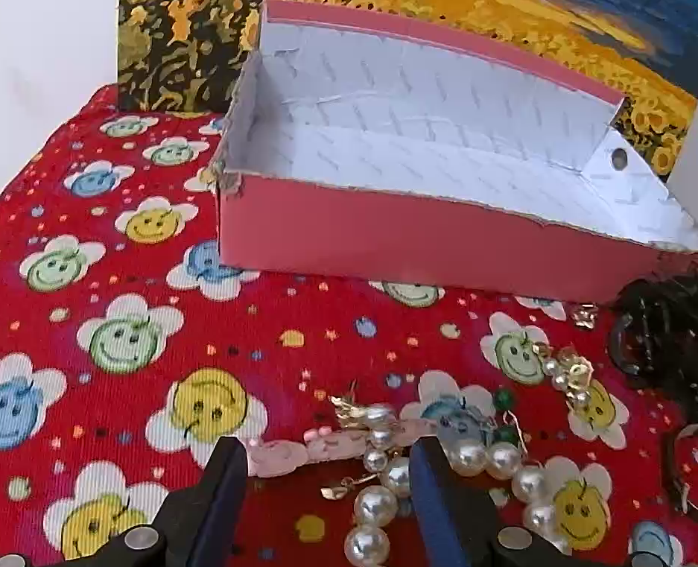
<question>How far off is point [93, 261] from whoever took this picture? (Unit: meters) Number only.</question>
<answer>0.19</answer>
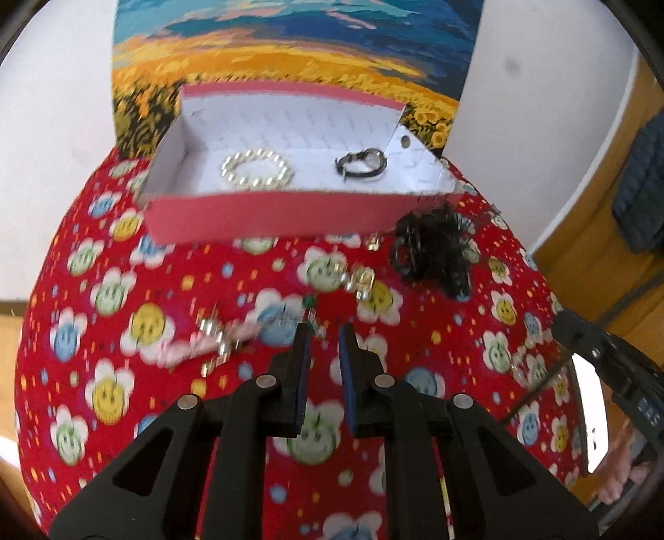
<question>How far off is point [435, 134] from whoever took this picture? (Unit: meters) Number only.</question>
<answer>0.35</answer>
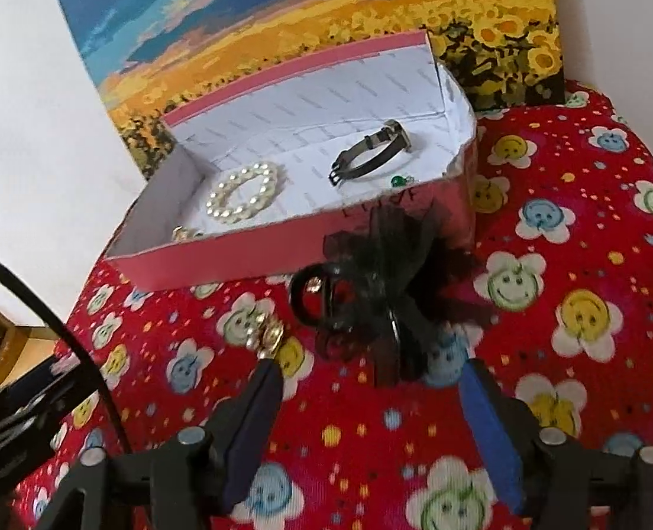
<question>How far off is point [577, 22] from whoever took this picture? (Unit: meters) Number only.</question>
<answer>0.23</answer>
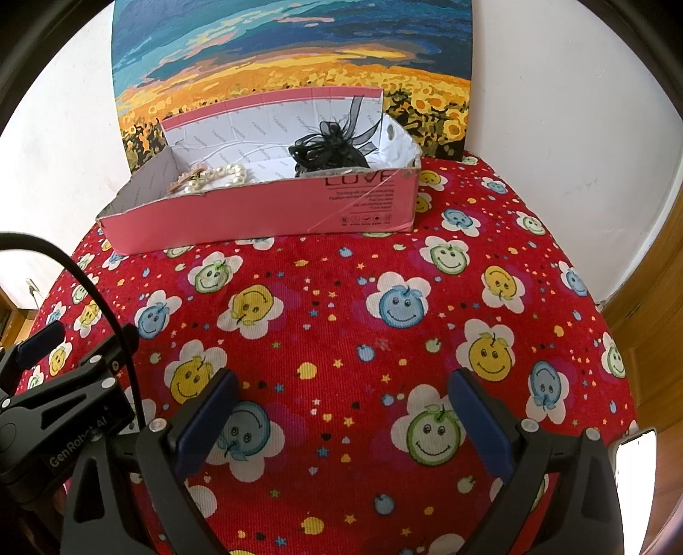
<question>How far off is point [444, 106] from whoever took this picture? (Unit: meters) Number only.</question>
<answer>0.25</answer>
